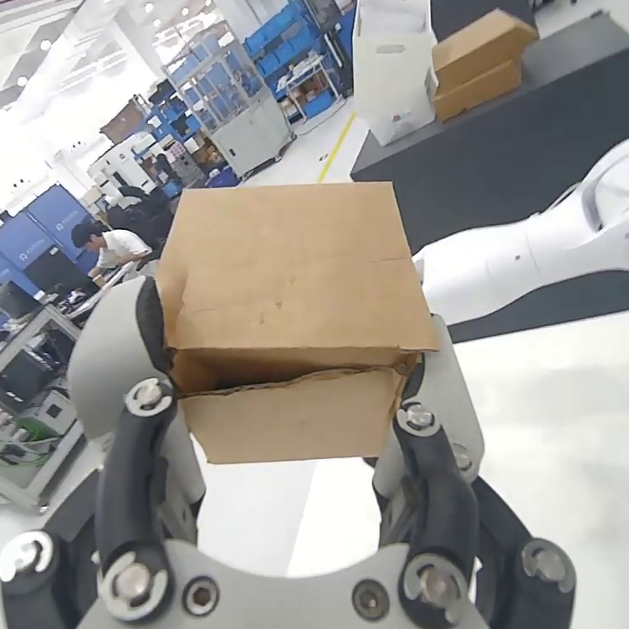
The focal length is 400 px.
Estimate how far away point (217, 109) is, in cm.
620.5
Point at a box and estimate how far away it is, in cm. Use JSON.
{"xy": [290, 308], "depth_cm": 11.2}
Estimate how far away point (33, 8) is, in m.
6.456
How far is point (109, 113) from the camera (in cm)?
747.6
